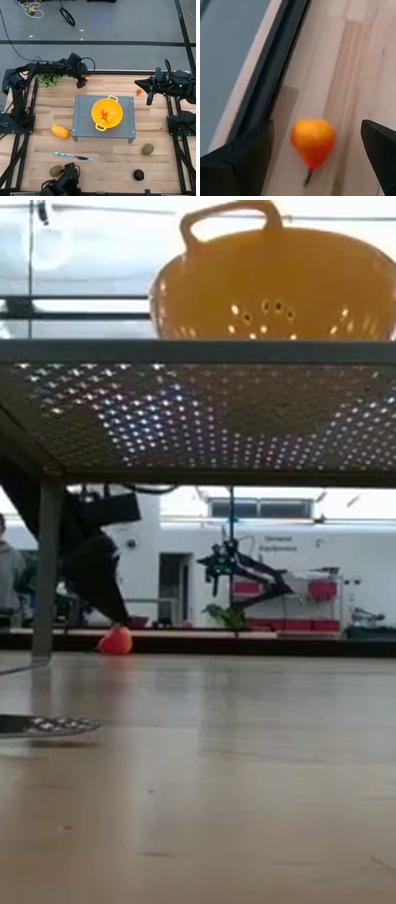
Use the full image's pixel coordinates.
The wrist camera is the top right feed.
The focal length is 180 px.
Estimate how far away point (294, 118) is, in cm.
14.0
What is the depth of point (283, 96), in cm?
14.6
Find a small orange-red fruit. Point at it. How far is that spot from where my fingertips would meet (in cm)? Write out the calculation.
Where the fingertips would meet: at (319, 129), depth ≈ 11.0 cm
Small orange-red fruit: at (313, 142), depth ≈ 10.9 cm
Ahead = object depth − fingertip depth = 10.9 − 11.0 = -0.1 cm
Right of the fingertips ≈ -0.4 cm
Down from the fingertips ≈ 0.8 cm
Total distance = √(ahead² + right² + down²) = √((-0.1)² + (-0.4)² + 0.8²) = 0.9 cm
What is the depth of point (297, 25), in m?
0.15
